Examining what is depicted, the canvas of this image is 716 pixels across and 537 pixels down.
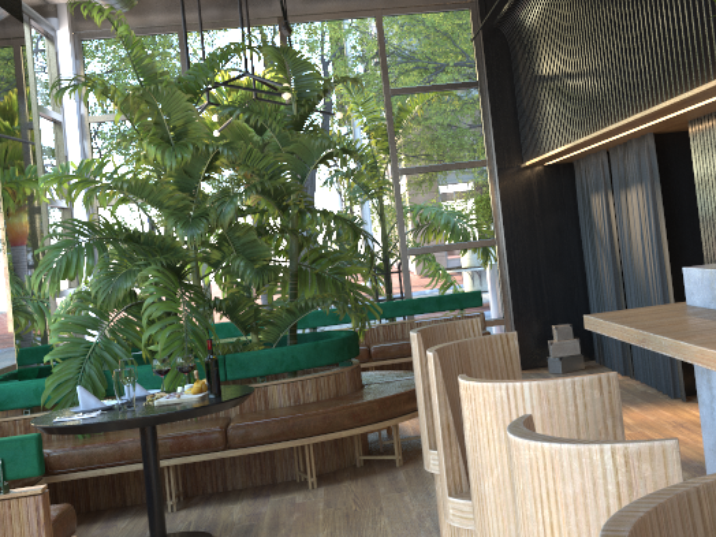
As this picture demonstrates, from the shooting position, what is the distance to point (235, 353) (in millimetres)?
8041

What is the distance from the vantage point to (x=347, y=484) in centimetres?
764

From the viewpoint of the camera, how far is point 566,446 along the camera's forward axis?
179 cm

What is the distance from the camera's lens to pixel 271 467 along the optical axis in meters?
8.02

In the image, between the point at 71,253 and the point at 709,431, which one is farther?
the point at 71,253

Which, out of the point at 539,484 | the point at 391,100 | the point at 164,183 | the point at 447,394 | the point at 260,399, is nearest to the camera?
the point at 539,484

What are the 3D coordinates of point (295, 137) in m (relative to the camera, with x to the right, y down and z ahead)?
(-0.43, -0.92, 8.62)

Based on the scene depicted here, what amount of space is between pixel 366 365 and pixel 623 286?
8.61 feet

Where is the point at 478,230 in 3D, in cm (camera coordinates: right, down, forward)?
(122, -39, 1238)

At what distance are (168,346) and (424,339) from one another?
3563mm

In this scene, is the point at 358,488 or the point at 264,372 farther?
the point at 264,372

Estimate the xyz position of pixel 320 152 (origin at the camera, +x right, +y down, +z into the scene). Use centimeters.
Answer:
(-26, -80, 847)

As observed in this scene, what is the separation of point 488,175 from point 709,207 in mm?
4648

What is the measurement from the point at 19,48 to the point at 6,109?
724mm

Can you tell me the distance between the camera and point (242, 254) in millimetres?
8527

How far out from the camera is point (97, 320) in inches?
321

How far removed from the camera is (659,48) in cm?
678

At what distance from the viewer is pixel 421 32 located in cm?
1233

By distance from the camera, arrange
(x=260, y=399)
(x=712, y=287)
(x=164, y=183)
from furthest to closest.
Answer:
(x=164, y=183) → (x=260, y=399) → (x=712, y=287)

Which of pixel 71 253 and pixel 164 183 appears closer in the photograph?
pixel 71 253

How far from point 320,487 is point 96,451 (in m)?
1.31

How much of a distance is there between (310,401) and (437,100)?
5.08m

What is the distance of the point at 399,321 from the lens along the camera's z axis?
12.2 metres
